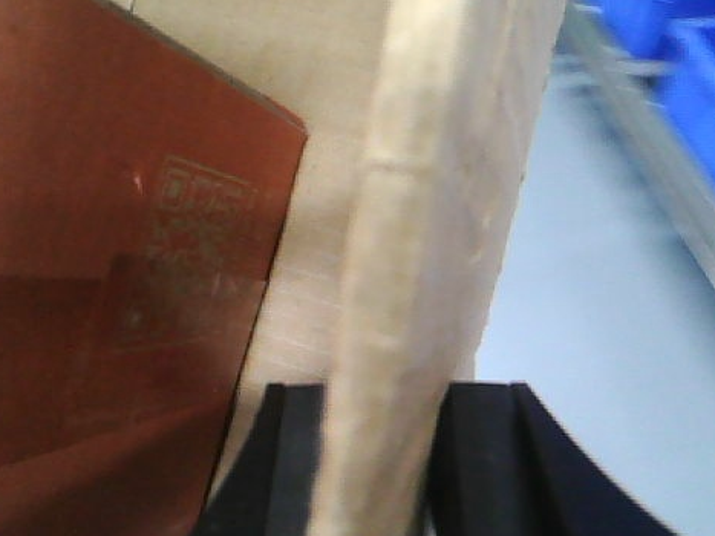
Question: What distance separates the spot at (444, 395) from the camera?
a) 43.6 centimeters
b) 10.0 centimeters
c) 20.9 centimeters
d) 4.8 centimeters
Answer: b

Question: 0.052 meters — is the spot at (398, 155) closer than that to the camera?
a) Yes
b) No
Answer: b

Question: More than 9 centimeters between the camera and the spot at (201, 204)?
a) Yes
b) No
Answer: a

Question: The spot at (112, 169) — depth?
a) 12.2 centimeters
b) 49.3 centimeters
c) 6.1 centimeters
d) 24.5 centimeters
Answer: a

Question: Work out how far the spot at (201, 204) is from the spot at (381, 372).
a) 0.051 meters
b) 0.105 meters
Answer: b

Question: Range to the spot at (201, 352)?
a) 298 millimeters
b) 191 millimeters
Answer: b

